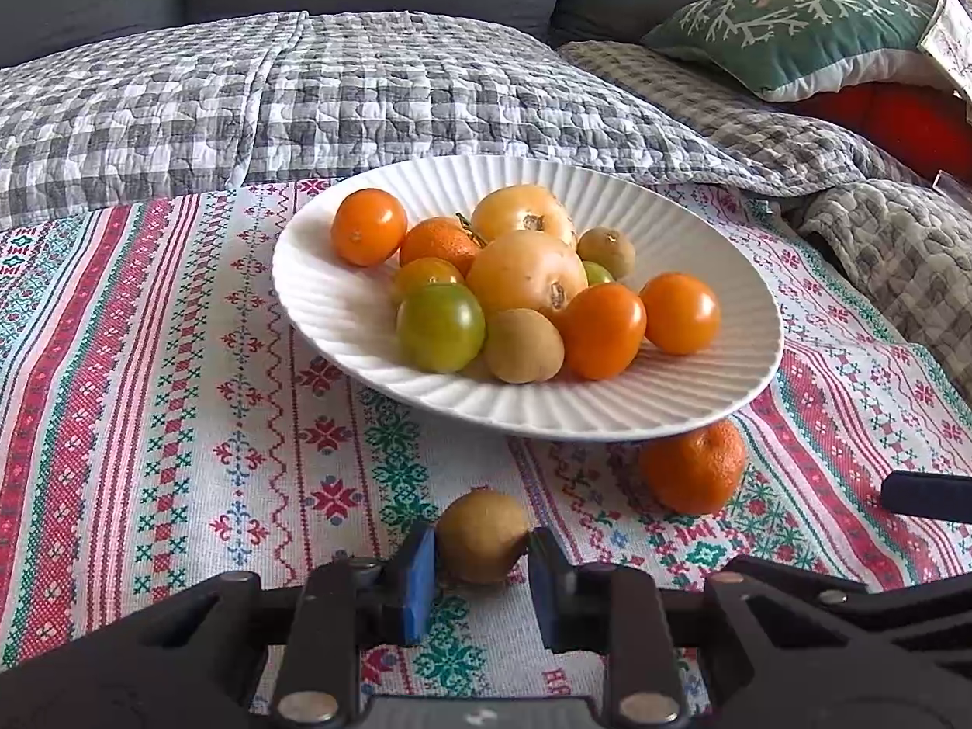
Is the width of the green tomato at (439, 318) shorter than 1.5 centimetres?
No
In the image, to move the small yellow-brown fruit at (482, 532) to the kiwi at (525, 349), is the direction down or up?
up
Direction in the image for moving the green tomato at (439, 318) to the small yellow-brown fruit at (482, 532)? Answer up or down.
down
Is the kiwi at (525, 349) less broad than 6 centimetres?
Yes
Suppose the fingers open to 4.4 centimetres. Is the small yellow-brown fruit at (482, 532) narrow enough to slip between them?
Yes
